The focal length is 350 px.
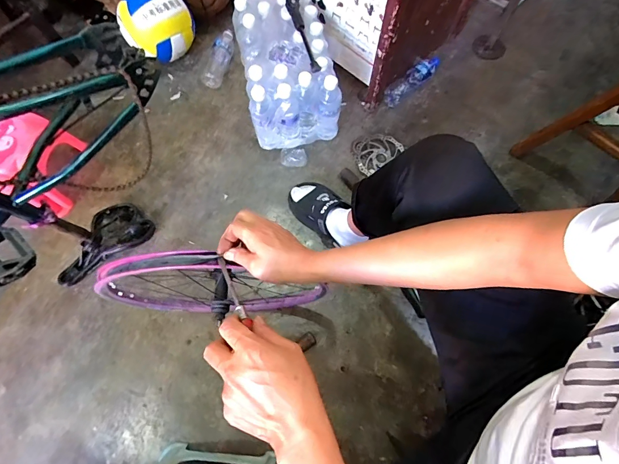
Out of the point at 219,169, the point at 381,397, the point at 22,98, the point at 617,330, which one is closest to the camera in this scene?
the point at 617,330

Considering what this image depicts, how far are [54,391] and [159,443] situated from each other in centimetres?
27.4

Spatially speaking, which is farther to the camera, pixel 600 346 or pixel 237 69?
pixel 237 69

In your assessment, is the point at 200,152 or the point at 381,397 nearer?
the point at 381,397

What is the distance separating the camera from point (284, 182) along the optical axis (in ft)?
3.33

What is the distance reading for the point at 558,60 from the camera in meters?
1.15

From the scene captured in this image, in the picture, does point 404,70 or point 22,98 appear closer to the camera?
point 22,98

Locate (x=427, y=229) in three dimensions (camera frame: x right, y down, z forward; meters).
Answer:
(0.141, -0.003, 0.410)

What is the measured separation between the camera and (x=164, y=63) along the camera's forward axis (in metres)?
1.11

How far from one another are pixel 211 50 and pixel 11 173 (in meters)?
0.68

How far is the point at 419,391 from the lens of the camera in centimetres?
82.3

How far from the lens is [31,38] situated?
1.02 m

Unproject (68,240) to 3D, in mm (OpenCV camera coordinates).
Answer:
(-634, 23, 950)

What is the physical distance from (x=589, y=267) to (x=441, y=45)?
1.11m

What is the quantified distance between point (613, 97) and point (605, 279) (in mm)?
714

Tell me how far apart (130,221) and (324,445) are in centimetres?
81.6

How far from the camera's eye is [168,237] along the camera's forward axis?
94.4 centimetres

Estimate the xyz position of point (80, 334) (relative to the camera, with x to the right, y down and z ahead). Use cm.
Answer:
(-55.4, 24.9, 87.6)

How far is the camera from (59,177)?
668 millimetres

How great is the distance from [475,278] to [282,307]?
567 mm

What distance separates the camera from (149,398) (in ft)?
2.73

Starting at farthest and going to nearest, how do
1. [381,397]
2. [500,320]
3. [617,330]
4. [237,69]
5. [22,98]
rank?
[237,69]
[381,397]
[22,98]
[500,320]
[617,330]

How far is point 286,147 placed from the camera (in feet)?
3.41
